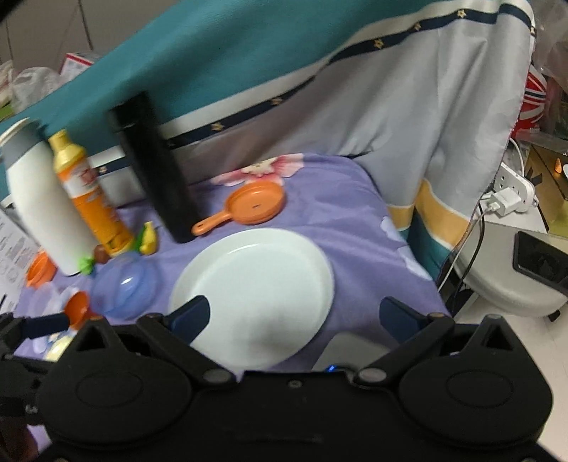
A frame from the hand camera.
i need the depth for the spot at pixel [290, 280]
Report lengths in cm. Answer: 30 cm
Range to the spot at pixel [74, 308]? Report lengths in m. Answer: 0.29 m
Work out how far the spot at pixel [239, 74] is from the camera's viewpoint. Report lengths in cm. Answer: 29 cm
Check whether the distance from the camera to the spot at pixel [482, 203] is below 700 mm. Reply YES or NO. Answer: YES
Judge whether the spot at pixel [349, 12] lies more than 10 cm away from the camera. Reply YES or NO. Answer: YES
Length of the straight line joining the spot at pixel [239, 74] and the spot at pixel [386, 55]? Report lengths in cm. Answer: 22 cm
